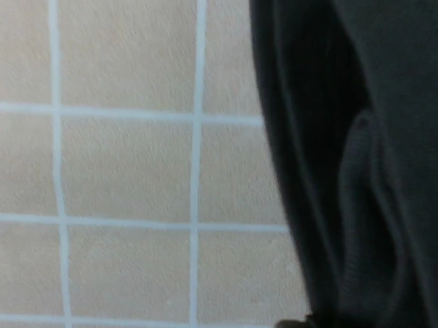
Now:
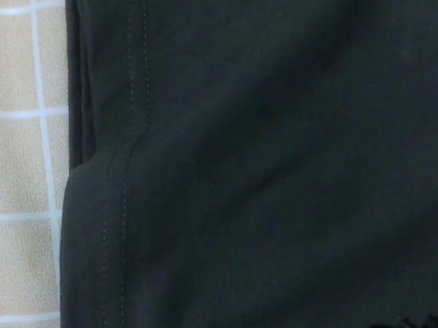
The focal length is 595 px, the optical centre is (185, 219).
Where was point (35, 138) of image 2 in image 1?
[210, 28]
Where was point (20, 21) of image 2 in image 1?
out of view
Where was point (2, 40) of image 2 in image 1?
out of view
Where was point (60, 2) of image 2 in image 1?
out of view
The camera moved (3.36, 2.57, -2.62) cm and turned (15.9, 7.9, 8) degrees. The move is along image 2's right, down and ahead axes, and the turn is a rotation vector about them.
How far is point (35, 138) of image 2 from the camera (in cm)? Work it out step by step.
In image 1: (210, 28)
Lens distortion: small
Corrected for the turn = (210, 28) rotated by (-15.9, -7.9, -8) degrees = (114, 203)
Disparity in x = 114 − 35 = 79 px
Pixels from centre = 114 − 185 = -71 px
Depth = (focal length × move right − pixels from centre × move ahead) / disparity = (595 × 3.36 − (-71) × (-2.62)) / 79 = (1999.2 − 186.02) / 79 = 1813.18 / 79 = 23.0 cm
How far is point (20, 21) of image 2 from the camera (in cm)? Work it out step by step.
In image 1: out of view, so can't triangulate
Estimated depth ≈ 22.8 cm
